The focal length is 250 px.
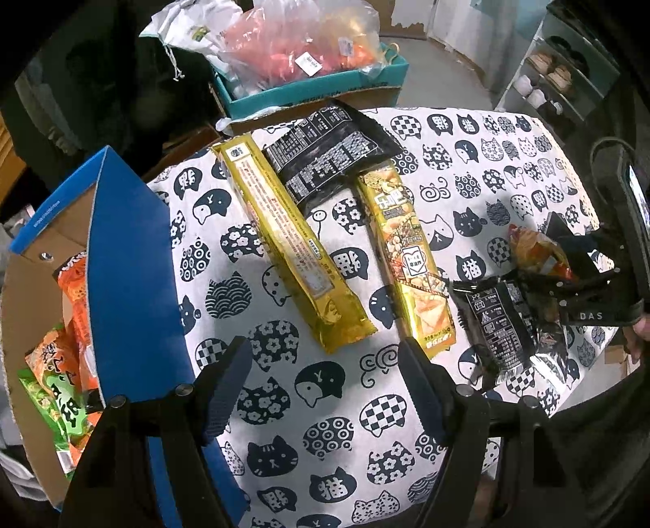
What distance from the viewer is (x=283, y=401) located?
6.69 inches

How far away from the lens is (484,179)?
250mm

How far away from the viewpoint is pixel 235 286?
19.1cm

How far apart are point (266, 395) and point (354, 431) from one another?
0.248 ft

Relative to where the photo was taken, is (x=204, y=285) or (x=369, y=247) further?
(x=369, y=247)

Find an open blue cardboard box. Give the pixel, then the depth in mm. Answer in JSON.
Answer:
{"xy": [130, 260], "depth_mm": 134}

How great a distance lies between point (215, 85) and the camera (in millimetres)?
325

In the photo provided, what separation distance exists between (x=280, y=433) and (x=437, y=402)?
0.14 metres

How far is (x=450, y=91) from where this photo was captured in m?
0.84

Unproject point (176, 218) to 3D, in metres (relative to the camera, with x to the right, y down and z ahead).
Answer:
(-0.147, -0.055, 0.214)

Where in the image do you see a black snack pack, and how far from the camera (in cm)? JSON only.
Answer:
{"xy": [329, 154], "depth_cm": 18.6}

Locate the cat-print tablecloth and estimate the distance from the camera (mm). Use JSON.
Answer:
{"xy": [325, 406], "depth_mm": 175}

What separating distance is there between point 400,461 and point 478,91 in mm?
1537

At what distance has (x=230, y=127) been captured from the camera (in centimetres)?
33.8

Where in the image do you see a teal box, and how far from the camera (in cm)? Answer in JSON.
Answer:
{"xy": [317, 89], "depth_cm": 32.5}

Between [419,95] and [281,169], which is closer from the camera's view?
[281,169]

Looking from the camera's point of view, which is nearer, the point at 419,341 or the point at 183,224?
the point at 419,341

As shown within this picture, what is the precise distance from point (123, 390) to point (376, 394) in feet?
0.59

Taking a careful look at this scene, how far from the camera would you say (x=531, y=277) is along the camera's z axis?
0.598 feet

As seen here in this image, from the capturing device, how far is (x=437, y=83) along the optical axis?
0.85m

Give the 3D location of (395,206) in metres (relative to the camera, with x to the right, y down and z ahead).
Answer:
(0.060, -0.057, 0.198)
